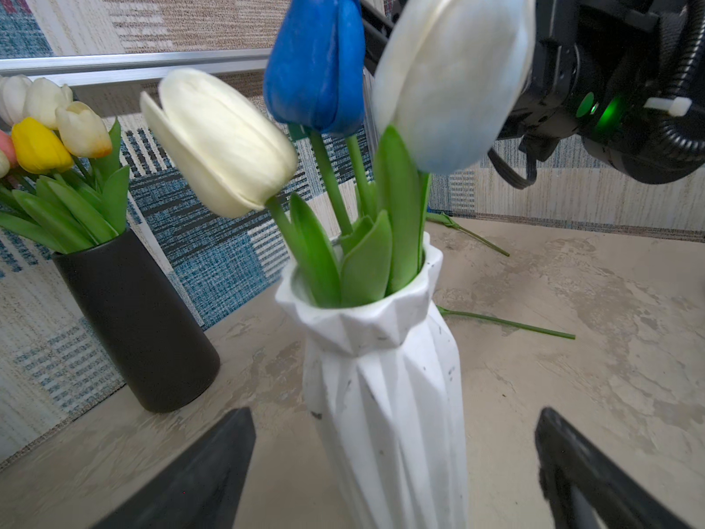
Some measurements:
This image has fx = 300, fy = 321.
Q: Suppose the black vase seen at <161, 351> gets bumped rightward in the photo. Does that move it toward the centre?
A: yes
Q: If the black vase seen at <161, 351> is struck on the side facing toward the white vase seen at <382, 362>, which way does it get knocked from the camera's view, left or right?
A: left
